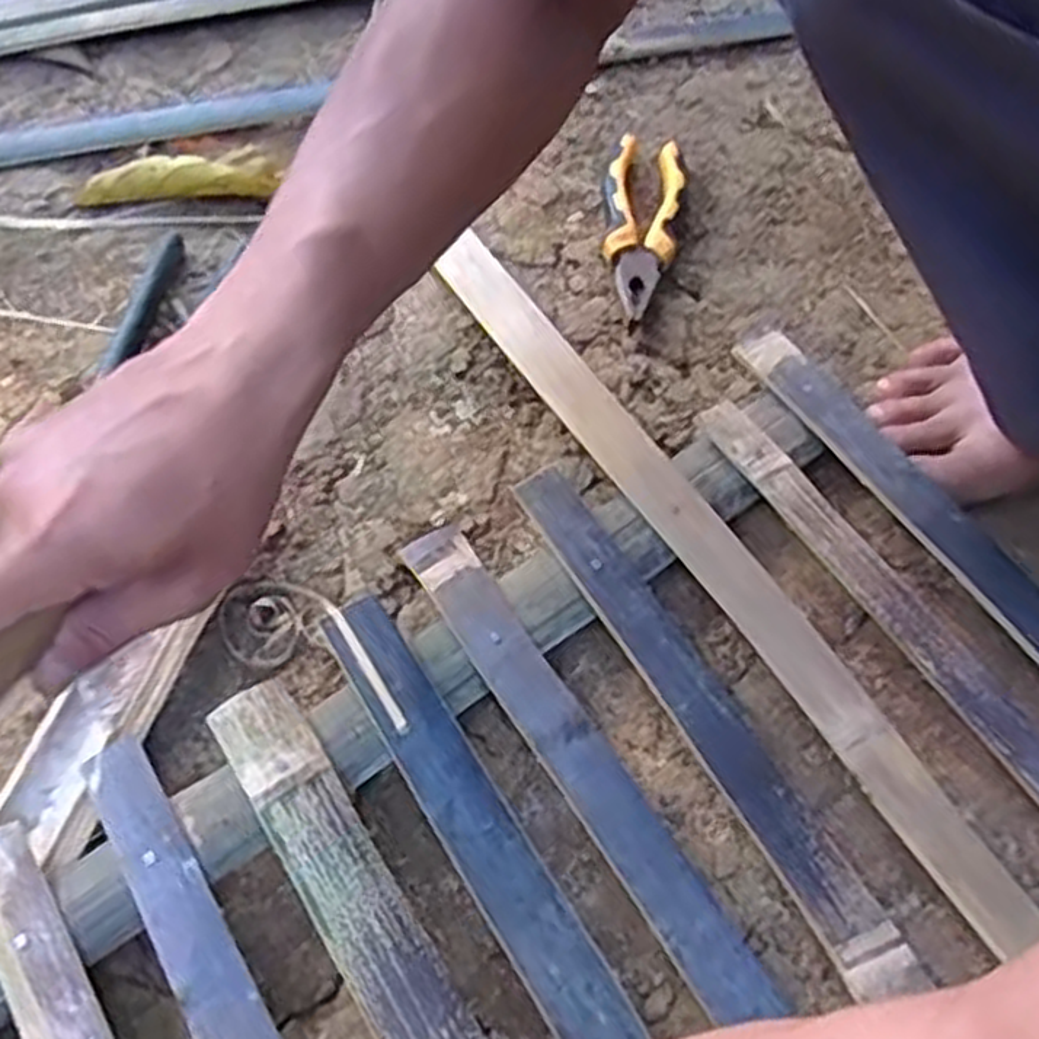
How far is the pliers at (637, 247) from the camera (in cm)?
61.9
